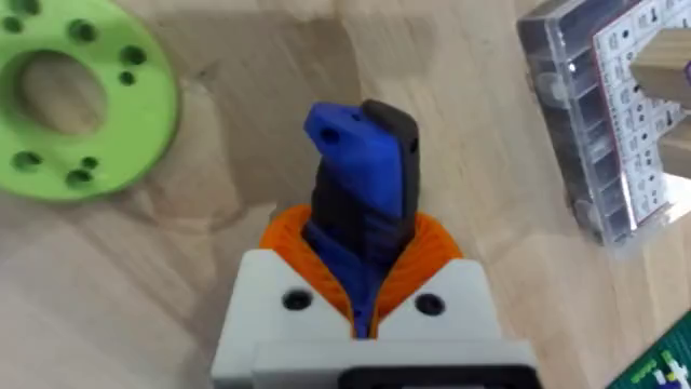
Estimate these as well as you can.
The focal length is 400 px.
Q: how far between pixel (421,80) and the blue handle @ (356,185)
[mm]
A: Roughly 99 millimetres.
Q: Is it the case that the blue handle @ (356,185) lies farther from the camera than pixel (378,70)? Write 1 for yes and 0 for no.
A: 0
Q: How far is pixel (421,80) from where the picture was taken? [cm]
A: Pixel (421,80) sits about 22.7 centimetres away.
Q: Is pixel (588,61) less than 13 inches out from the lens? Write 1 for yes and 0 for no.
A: 1
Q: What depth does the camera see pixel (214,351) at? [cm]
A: I'd say 24.5 centimetres.
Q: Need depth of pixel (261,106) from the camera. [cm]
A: About 20.4 centimetres.
